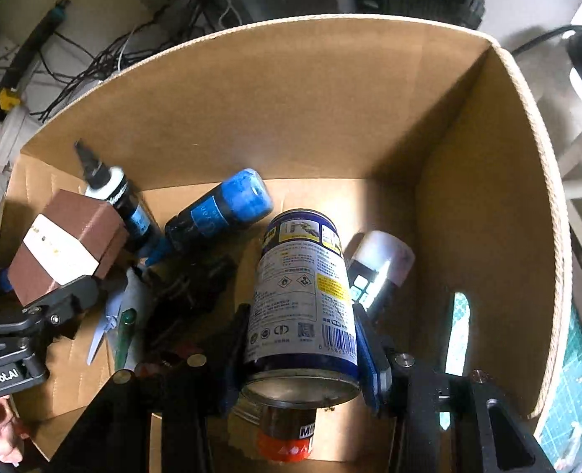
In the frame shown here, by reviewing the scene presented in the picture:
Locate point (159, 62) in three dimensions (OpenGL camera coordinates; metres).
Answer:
(-0.056, 0.075, -0.081)

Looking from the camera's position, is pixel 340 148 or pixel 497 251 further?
pixel 340 148

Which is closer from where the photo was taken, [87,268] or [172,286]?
[87,268]

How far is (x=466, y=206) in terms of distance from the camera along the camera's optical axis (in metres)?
0.097

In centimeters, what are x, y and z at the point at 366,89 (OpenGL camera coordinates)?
(3.3, 6.6, -9.8)

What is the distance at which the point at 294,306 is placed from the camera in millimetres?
88

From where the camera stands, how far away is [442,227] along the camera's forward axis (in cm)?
12.7

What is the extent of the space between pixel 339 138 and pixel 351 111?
0.027 m

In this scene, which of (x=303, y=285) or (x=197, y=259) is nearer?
(x=303, y=285)

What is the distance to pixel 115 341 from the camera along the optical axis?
18.9 centimetres

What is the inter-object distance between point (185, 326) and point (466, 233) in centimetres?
21.1

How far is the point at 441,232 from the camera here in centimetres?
12.9

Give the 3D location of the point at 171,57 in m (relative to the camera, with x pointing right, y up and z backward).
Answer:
(-0.050, 0.075, -0.080)

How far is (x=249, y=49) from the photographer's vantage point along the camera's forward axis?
8.0 centimetres

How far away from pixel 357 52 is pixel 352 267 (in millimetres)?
122

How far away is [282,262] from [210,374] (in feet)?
0.176

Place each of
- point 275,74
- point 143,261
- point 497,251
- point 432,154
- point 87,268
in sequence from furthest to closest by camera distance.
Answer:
1. point 143,261
2. point 432,154
3. point 87,268
4. point 275,74
5. point 497,251

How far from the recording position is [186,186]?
9.30 inches

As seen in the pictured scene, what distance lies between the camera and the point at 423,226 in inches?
6.35

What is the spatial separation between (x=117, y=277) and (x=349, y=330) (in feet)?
0.612

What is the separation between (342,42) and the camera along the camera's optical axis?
7.3 cm

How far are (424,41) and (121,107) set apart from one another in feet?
0.482

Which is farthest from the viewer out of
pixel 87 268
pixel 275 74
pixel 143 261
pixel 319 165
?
pixel 143 261
